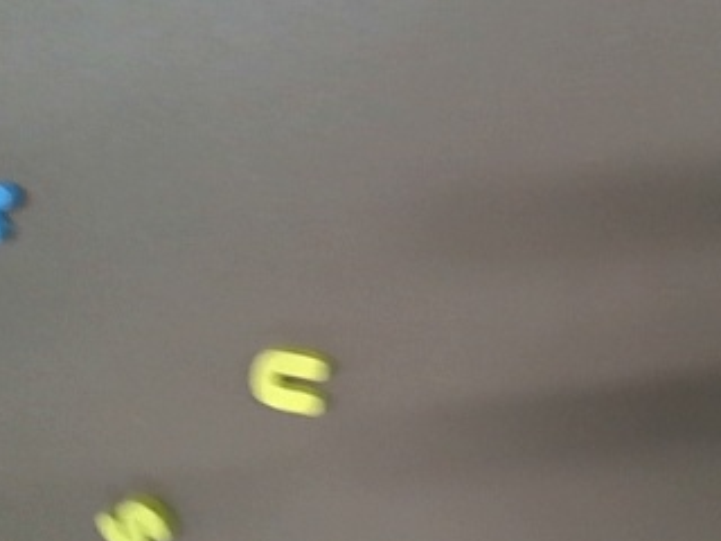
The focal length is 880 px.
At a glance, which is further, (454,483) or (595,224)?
(454,483)

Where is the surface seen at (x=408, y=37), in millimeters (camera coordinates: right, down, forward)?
(17, -78, 299)

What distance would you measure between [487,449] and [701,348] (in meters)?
0.09

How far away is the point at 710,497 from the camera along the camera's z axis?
319mm

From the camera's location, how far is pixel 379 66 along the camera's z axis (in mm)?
303

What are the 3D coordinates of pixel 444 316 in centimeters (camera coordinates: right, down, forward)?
(3.2, 1.7, 32.0)

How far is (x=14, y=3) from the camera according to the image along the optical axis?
0.32 m

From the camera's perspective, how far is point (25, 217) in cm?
33.6

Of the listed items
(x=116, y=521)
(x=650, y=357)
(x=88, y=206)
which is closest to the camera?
(x=650, y=357)

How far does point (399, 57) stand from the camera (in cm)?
30.1

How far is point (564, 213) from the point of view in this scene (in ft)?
0.99

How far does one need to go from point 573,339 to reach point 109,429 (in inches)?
7.17

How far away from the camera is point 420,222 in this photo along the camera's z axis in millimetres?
313

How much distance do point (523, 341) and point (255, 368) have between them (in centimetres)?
10.1

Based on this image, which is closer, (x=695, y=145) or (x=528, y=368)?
(x=695, y=145)

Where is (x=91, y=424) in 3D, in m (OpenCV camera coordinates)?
(-0.103, 0.060, 0.352)

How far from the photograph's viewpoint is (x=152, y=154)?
1.060 ft

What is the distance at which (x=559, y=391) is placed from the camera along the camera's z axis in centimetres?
31.9

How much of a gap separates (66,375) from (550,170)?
0.20 metres

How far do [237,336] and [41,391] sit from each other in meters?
0.08

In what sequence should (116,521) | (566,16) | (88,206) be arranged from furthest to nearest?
1. (116,521)
2. (88,206)
3. (566,16)

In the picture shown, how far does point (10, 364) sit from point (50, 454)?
0.127 ft

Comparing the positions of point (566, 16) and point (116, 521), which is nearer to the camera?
point (566, 16)
